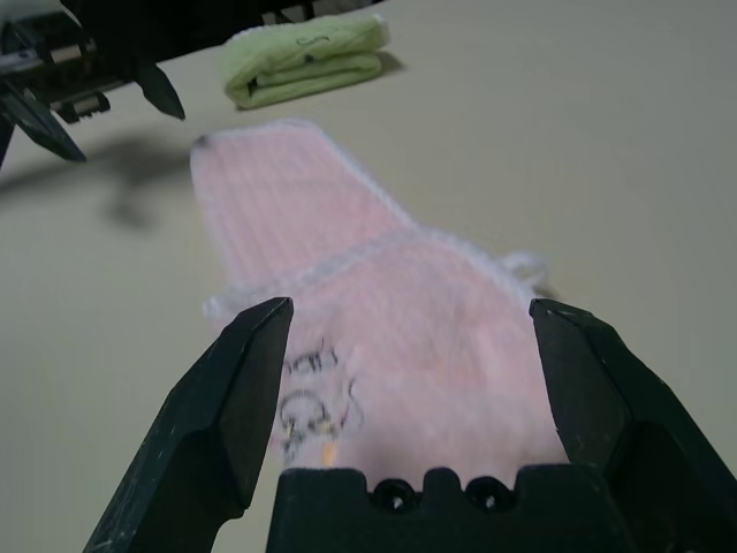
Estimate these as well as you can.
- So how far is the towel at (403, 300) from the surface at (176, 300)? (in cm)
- 13.7 cm.
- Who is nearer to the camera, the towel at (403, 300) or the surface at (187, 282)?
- The towel at (403, 300).
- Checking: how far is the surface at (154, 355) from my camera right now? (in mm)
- 237 mm.
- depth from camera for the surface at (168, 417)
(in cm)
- 7.6 cm.
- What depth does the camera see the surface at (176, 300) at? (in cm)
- 26.6 cm.
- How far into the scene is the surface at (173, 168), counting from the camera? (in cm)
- 39.0 cm.
